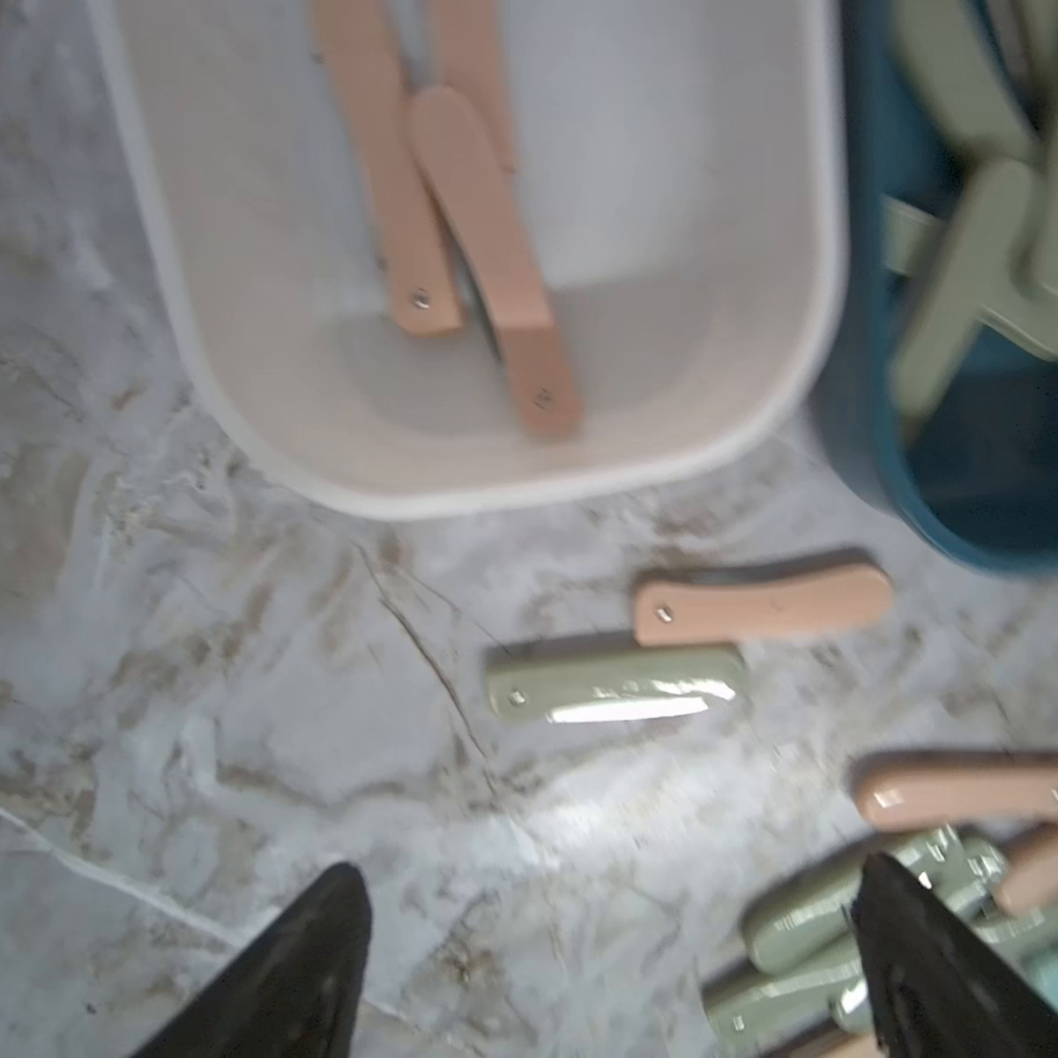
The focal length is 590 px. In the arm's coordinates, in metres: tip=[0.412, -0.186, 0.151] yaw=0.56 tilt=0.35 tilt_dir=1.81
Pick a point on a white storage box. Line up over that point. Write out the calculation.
White storage box: at (679, 185)
Going straight down, the gripper lands at: (572, 635)
Offset right in the picture ≈ 0.037 m
Offset up in the picture ≈ 0.150 m
Picture right, in the arm's axes = (cos(yaw), sin(yaw)) = (cos(0.56), sin(0.56)) = (0.847, 0.531)
Picture up, in the arm's axes = (-sin(yaw), cos(yaw)) = (-0.531, 0.847)
Move = offset right × picture right + offset up × picture up = 0.037 × (0.847, 0.531) + 0.150 × (-0.531, 0.847) = (-0.048, 0.147) m
New position = tip + move = (0.412, -0.186) + (-0.048, 0.147) = (0.364, -0.039) m
Length of the move = √((-0.048)² + 0.147²) = 0.155 m
Already lined up (within 0.02 m)? 0.155 ≥ 0.02, so no
